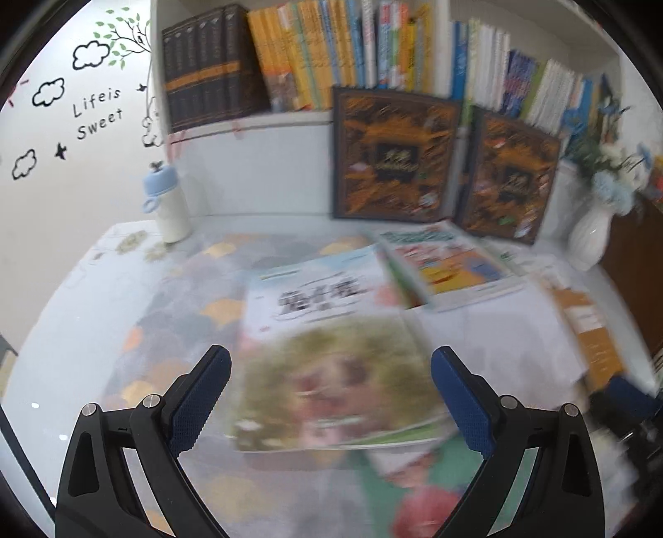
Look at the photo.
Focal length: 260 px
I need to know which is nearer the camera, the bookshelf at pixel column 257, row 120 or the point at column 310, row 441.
point at column 310, row 441

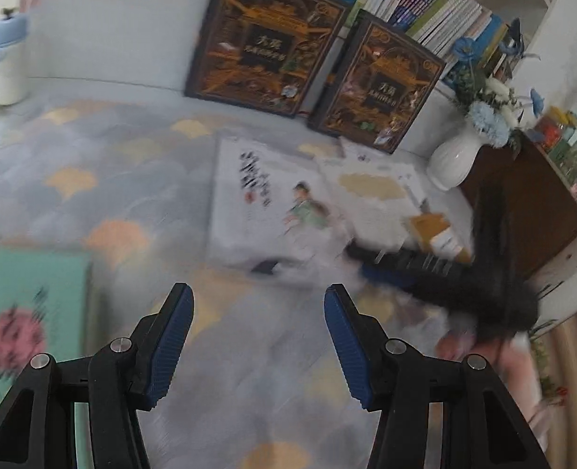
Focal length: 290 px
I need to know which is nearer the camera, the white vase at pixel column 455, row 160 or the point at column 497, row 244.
point at column 497, row 244

